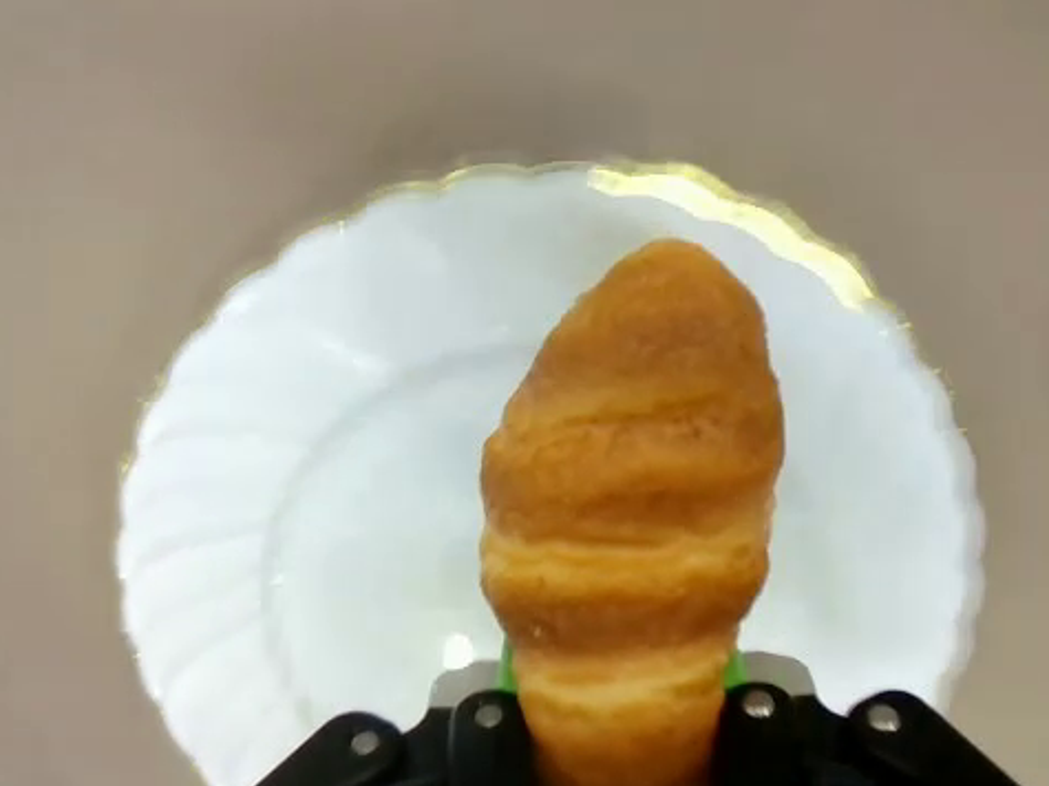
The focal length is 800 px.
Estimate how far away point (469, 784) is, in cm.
8.7
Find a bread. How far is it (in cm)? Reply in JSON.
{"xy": [634, 451], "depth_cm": 10.1}
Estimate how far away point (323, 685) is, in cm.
19.8
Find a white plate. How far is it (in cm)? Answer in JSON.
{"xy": [301, 570], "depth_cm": 18.9}
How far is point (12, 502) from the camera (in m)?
0.19
